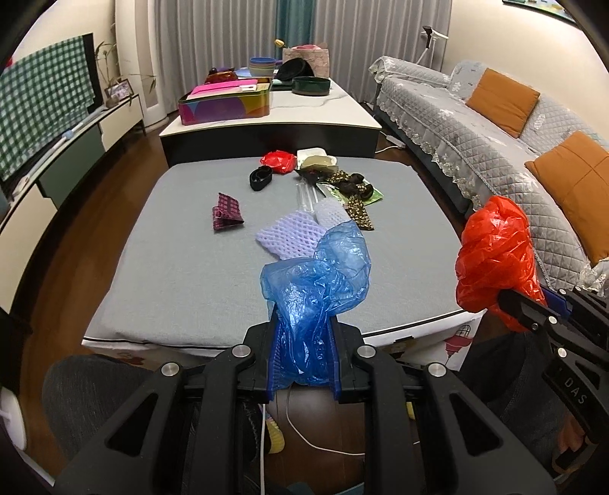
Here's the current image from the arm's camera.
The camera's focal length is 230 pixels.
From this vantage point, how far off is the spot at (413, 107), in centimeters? I'd say 109.9 centimeters.
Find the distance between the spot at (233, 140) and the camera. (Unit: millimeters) Maybe 531 millimeters.
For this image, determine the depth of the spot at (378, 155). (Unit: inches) The camera is 50.1 inches from the spot at (378, 155).
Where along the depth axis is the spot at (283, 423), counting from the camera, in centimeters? 43.4 centimeters, roughly.
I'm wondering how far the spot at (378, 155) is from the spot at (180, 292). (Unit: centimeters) They're about 130.0 centimeters apart.
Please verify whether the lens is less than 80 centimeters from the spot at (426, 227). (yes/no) yes
